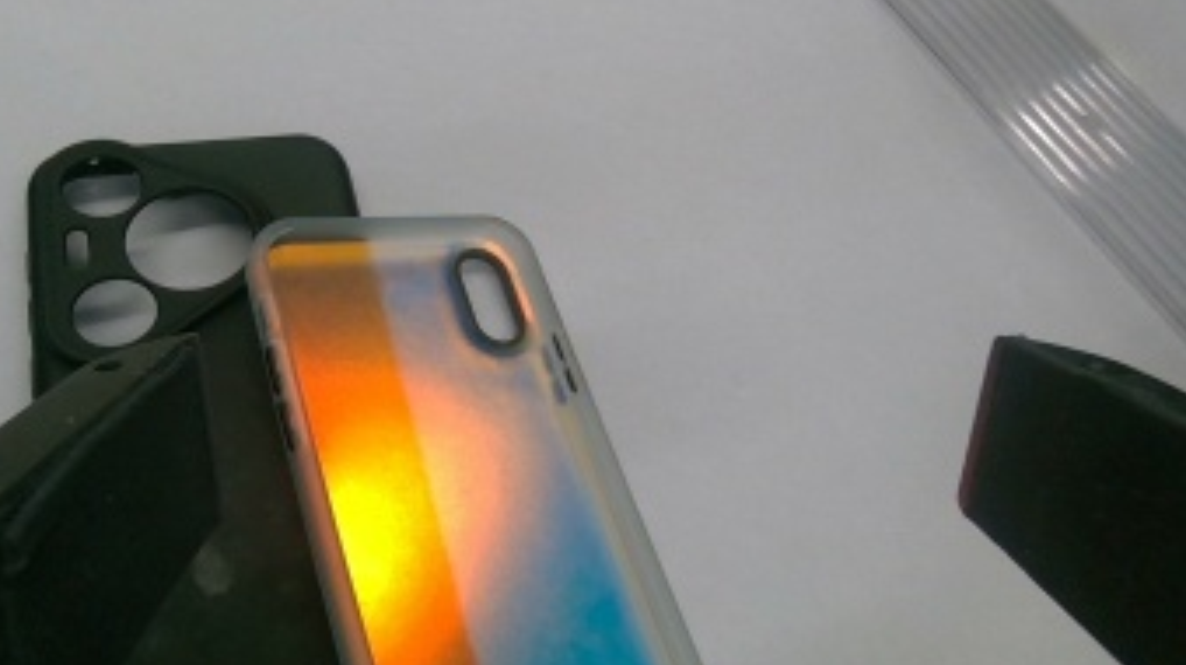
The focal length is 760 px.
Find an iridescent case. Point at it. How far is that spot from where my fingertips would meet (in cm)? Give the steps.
Where the fingertips would meet: at (575, 363), depth ≈ 11.2 cm
Iridescent case: at (516, 645), depth ≈ 15.8 cm
Forward = object depth − fingertip depth = 15.8 − 11.2 = 4.6 cm
Right of the fingertips ≈ -0.8 cm
Down from the fingertips ≈ 5.9 cm
Distance = √(forward² + right² + down²) = √(4.6² + (-0.8)² + 5.9²) = 7.5 cm
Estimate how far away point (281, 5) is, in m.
0.241
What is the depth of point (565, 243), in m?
0.221
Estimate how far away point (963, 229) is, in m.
0.261
